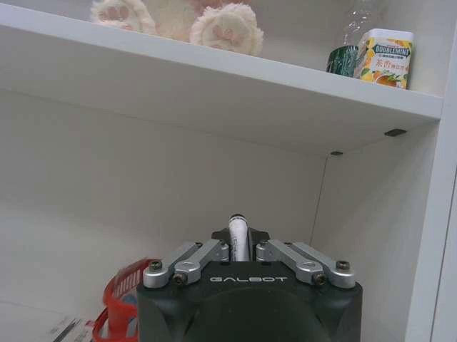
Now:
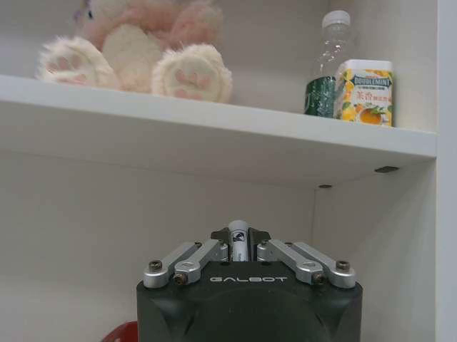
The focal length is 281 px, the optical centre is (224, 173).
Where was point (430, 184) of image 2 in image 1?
[431, 143]
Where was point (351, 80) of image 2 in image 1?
[373, 48]
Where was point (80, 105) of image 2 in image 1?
[132, 48]
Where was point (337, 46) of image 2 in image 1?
[363, 17]
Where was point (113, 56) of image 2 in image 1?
[151, 13]
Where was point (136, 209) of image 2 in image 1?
[159, 161]
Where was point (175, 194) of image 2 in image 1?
[196, 151]
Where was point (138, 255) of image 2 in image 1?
[158, 203]
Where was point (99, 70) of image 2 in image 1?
[144, 22]
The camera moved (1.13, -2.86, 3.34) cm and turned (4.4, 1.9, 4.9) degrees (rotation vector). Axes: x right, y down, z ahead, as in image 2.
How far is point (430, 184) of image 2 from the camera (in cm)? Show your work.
In image 1: (431, 143)
Lens distortion: small
With the camera's turn undone = (431, 143) rotated by (-4.4, -1.9, -4.9) degrees = (413, 148)
Parallax in y = 148 − 184 = -36 px
Pixels from centre = 148 − 173 = -25 px
Depth = (focal length × move down − pixels from centre × move ahead) ÷ parallax = (281 × (-2.86) − (-25) × 3.34) ÷ (-36) = (-803.66 − (-83.5)) ÷ (-36) = -720.16 ÷ (-36) = 20.0 cm
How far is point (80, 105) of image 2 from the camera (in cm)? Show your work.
In image 1: (132, 48)
Lens distortion: small
With the camera's turn undone = (132, 48) rotated by (-4.4, -1.9, -4.9) degrees = (115, 80)
Parallax in x = 115 − 80 = 35 px
Pixels from centre = 115 − 224 = -109 px
Depth = (focal length × move right − pixels from centre × move ahead) ÷ parallax = (281 × 1.13 − (-109) × 3.34) ÷ 35 = (317.53 − (-364.06)) ÷ 35 = 681.59 ÷ 35 = 19.5 cm
